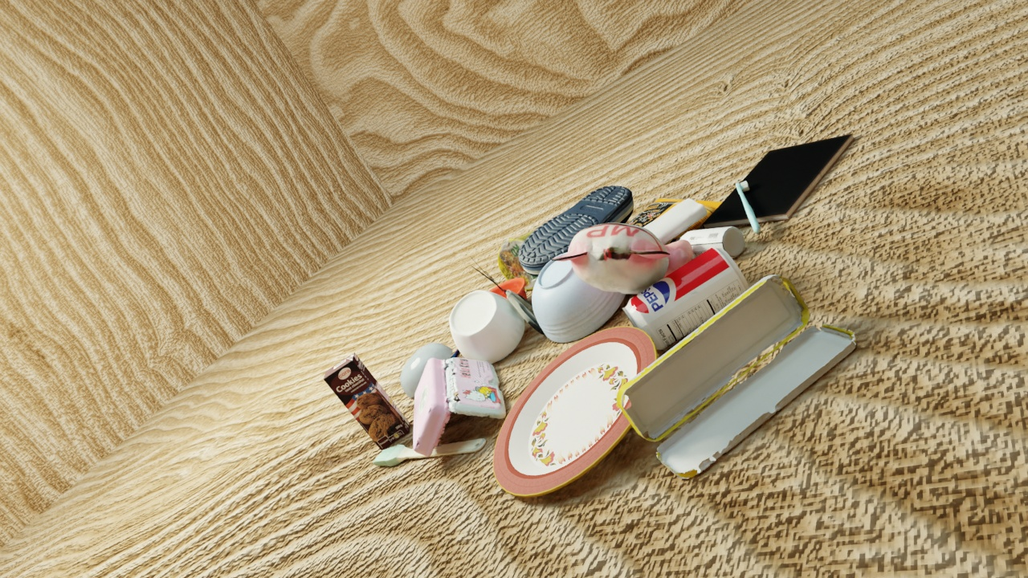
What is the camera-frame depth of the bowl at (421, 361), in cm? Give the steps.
Opposite edges: (447, 346), (404, 392)
True size across the view ≈ 10.4 cm
Size in the image = sqrt((447 - 404)^2 + (392 - 346)^2) = 63 px
Focal length ≈ 740 px
Distance from the camera = focal length * true size / size in the image = 740 * 10.4 / 63 = 122.2 cm
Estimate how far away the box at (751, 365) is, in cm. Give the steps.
Opposite edges: (641, 437), (806, 304)
True size across the view ≈ 19.4 cm
Size in the image = sqrt((806 - 641)^2 + (437 - 304)^2) = 212 px
Distance from the camera = focal length * true size / size in the image = 740 * 19.4 / 212 = 67.7 cm
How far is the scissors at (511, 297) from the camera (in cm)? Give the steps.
Opposite edges: (477, 266), (543, 335)
True size across the view ≈ 14.8 cm
Size in the image = sqrt((543 - 477)^2 + (335 - 266)^2) = 95 px
Distance from the camera = focal length * true size / size in the image = 740 * 14.8 / 95 = 115.3 cm
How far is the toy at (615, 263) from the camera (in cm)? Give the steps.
Opposite edges: (553, 259), (694, 256)
True size across the view ≈ 17.6 cm
Size in the image = sqrt((694 - 553)^2 + (259 - 256)^2) = 141 px
Distance from the camera = focal length * true size / size in the image = 740 * 17.6 / 141 = 92.4 cm
